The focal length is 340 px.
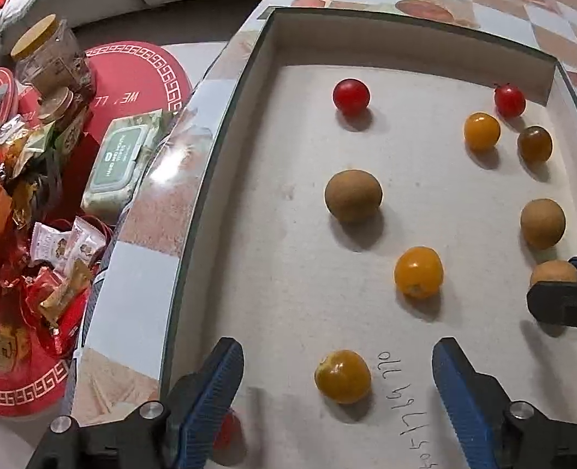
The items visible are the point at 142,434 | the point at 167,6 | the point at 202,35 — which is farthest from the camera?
the point at 167,6

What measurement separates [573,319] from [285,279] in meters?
0.127

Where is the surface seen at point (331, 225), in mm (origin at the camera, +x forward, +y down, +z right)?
(160, -4, 20)

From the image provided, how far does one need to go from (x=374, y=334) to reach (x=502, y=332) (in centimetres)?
6.3

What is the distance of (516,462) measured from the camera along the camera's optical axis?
0.047m

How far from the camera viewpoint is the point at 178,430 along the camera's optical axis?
7.0 cm

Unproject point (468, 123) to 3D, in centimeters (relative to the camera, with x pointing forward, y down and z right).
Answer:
(16.0, -6.3, 9.7)

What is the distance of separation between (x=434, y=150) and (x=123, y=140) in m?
0.373

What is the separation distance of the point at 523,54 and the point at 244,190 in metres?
0.212

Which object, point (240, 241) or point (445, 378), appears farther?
point (240, 241)

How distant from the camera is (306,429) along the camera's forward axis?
0.413 feet

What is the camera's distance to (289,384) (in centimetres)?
13.4

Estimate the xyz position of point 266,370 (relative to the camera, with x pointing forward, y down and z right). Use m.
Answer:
(0.138, 0.059, -0.011)

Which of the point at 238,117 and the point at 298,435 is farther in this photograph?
the point at 238,117

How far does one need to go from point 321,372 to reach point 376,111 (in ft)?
0.485

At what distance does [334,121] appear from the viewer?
0.610ft

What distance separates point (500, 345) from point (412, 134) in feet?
0.405

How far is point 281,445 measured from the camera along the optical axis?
0.409 feet

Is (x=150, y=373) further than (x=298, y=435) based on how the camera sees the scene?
Yes

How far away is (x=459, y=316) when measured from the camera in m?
0.135

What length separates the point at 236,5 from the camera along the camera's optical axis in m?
1.145

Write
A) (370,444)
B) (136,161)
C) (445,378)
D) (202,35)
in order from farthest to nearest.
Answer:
1. (202,35)
2. (136,161)
3. (370,444)
4. (445,378)

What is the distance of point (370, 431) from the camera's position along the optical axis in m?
0.122
